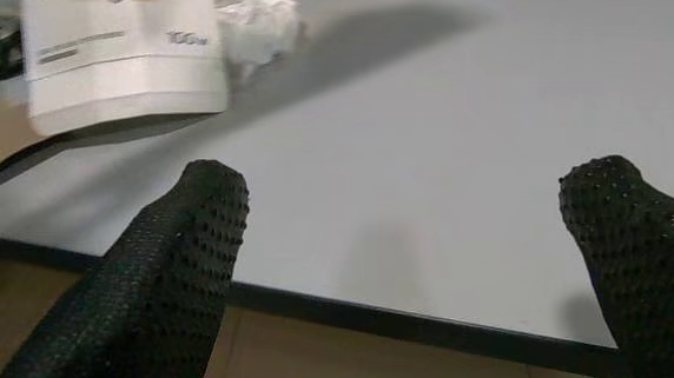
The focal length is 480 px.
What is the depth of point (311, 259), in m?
0.172
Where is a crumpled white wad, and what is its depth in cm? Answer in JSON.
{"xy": [262, 24], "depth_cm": 26.5}
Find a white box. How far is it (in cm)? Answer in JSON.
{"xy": [124, 40], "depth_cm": 24.3}
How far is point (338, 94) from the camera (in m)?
0.256
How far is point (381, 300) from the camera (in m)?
0.156
